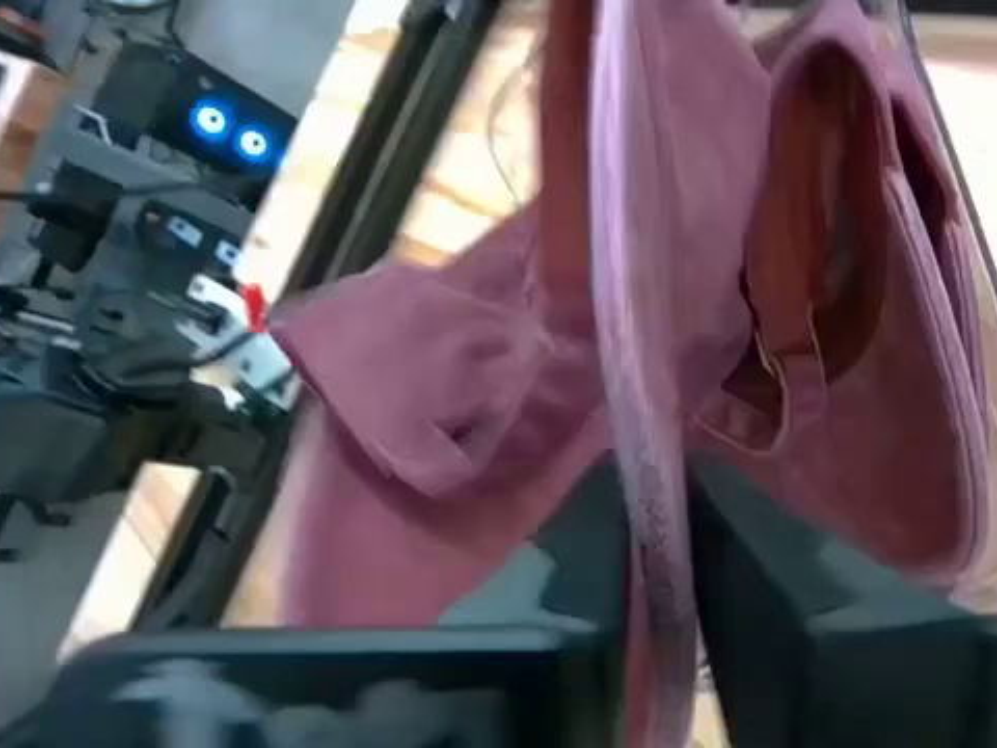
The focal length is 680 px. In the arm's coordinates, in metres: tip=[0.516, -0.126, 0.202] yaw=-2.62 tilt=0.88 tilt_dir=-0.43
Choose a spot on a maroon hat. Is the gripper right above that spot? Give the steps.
Maroon hat: pixel (636, 447)
Going straight down, the gripper lands at: (888, 544)
Error right in the picture ≈ 0.010 m, after correcting for the viewing angle (in raw pixels, the point is left of the landing spot)
Error up in the picture ≈ 0.001 m
Picture right, in the arm's axes = (cos(yaw), sin(yaw)) = (cos(-2.62), sin(-2.62)) = (-0.867, -0.498)
Picture up, in the arm's axes = (-sin(yaw), cos(yaw)) = (0.498, -0.867)
Move = error right × picture right + error up × picture up = 0.010 × (-0.867, -0.498) + 0.001 × (0.498, -0.867) = (-0.008, -0.006) m
Target = tip + move = (0.516, -0.126) + (-0.008, -0.006) = (0.508, -0.132) m
Length of the move = √((-0.008)² + (-0.006)²) = 0.010 m
Lined up (within 0.02 m)? 0.010 < 0.02, so yes
